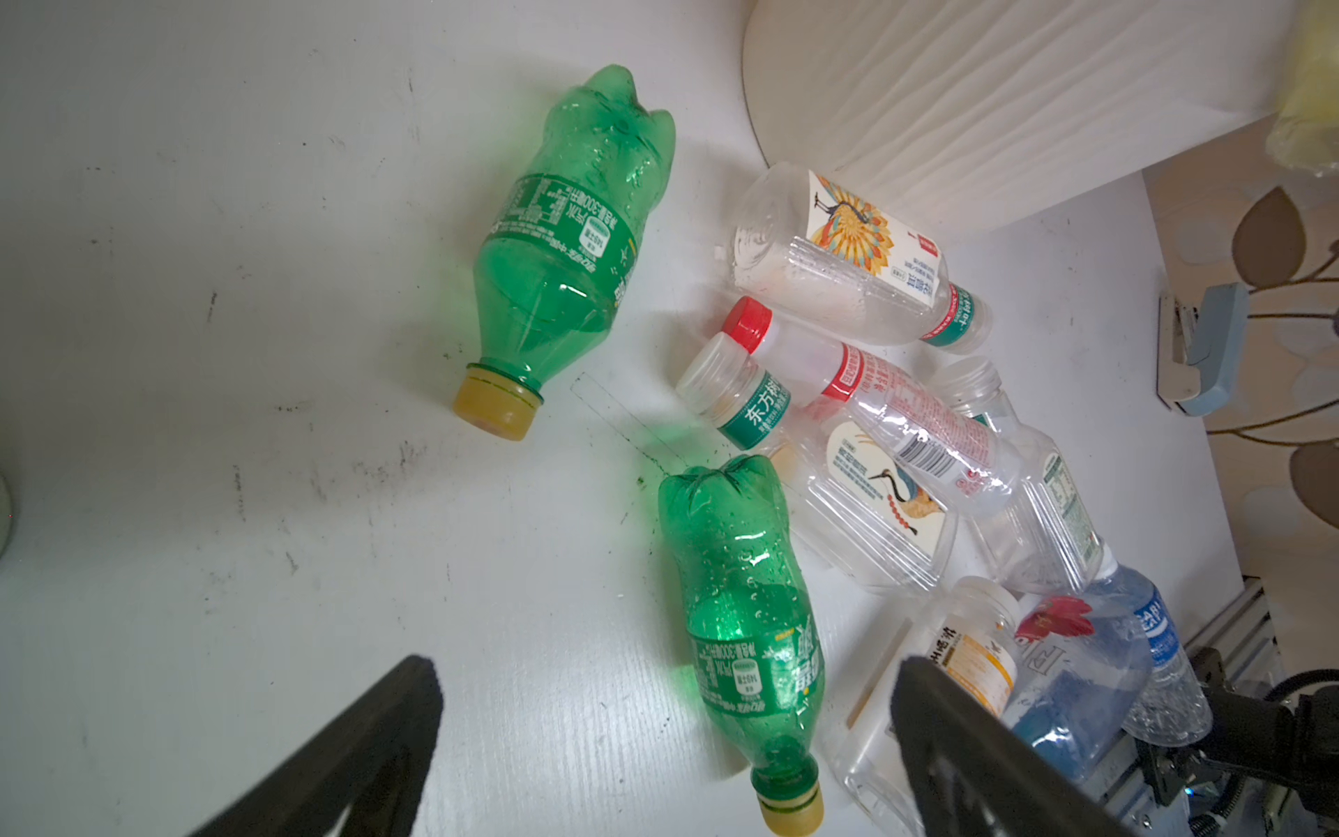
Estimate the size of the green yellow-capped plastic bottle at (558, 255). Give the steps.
True size ≈ 16.1 cm
Endpoints: (487, 430), (632, 77)
Size in pixels = √((632 - 487)² + (430 - 77)²) = 382 px
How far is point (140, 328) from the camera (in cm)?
16.8
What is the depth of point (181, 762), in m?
0.157
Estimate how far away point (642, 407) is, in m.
0.251
